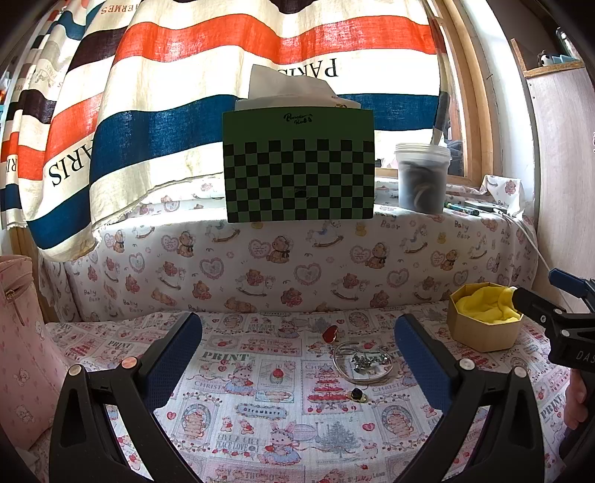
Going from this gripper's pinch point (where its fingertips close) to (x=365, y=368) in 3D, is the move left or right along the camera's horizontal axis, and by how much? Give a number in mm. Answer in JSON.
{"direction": "right", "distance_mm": 74}

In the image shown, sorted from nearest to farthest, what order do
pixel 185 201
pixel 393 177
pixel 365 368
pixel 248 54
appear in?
pixel 365 368 < pixel 248 54 < pixel 185 201 < pixel 393 177

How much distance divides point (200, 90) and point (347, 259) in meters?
0.297

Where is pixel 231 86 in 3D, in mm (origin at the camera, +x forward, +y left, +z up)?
(237, 86, 213)

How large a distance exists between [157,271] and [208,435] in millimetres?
250

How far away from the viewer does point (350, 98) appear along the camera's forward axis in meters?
0.299

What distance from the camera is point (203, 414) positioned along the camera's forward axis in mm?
151

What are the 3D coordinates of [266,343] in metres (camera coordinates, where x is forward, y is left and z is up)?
(0.254, 0.036, -0.113)

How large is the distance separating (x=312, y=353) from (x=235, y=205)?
0.625ft

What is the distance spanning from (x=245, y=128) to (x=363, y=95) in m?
0.204

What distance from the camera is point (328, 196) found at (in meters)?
0.252

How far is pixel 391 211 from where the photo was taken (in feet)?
0.953

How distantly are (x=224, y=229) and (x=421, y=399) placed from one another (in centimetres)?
29.7

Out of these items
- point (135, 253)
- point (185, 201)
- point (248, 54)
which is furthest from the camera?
point (185, 201)

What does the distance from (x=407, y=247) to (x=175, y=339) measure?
0.302 metres

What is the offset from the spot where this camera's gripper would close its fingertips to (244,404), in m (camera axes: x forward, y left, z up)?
(0.035, 0.045, -0.104)

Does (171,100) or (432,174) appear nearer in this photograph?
(171,100)

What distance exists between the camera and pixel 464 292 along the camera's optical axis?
27.9cm

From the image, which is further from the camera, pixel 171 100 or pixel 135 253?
pixel 135 253

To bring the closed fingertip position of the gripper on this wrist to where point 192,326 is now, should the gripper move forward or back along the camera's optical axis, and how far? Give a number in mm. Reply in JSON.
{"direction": "back", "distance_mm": 39}

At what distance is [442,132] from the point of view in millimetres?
267

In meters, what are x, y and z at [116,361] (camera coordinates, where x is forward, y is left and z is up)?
(0.197, 0.228, -0.144)

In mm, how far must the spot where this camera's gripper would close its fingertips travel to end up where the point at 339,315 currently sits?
198

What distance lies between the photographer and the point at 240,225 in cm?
28.3

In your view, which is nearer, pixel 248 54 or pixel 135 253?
pixel 248 54

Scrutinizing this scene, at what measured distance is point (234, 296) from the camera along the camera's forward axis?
0.312 metres

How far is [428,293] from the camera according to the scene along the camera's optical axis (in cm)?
31.9
